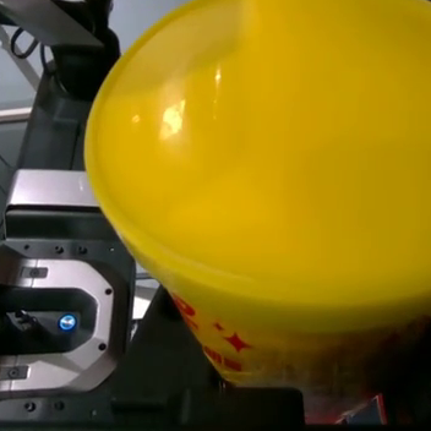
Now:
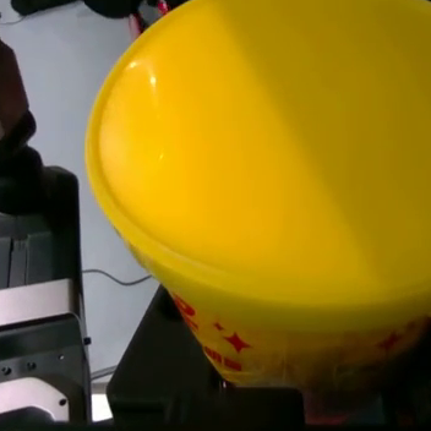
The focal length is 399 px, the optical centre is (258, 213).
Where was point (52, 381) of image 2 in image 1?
[100, 269]
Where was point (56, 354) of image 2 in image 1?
[107, 245]
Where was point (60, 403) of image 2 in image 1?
[106, 292]
